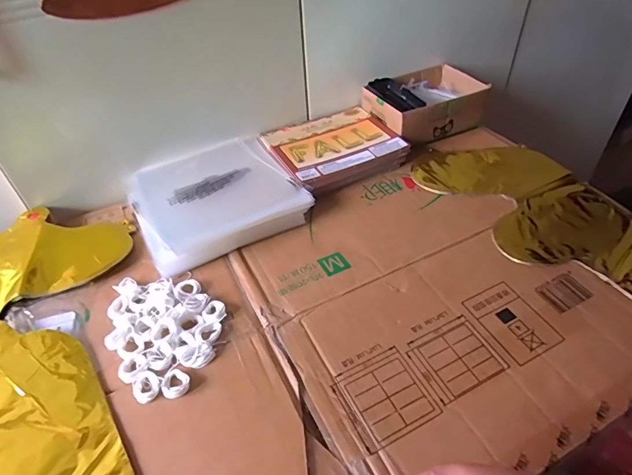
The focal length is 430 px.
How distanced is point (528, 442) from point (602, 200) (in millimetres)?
404

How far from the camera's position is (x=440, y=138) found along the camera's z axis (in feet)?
2.478

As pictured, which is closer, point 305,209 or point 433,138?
point 305,209

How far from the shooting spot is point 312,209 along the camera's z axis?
60.9cm

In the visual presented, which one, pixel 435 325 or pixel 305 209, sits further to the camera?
pixel 305 209

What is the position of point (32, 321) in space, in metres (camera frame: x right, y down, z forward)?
(-0.337, 0.100, 0.508)

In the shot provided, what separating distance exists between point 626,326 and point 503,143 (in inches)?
15.87

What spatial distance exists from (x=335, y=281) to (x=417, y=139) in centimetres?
34.4

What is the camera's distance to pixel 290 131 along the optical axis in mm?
743

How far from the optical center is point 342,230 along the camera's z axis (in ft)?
1.958

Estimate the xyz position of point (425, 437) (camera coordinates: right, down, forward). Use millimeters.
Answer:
(101, 185, 396)

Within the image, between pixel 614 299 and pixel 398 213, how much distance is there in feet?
0.920

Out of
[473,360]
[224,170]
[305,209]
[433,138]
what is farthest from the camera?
[433,138]

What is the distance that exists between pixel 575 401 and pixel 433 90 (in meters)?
0.591

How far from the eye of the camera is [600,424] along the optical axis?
40.2 centimetres

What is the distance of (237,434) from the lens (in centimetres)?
40.1

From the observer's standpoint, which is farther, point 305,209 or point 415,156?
point 415,156

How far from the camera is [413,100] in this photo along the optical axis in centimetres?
74.7

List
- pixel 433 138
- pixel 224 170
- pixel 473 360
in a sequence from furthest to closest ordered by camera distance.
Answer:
pixel 433 138
pixel 224 170
pixel 473 360

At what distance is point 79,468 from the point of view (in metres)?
0.380

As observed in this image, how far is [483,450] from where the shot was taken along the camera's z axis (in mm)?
386

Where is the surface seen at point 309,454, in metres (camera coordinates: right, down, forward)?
(-0.006, 0.195, 0.385)

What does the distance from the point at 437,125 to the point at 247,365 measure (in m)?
0.512
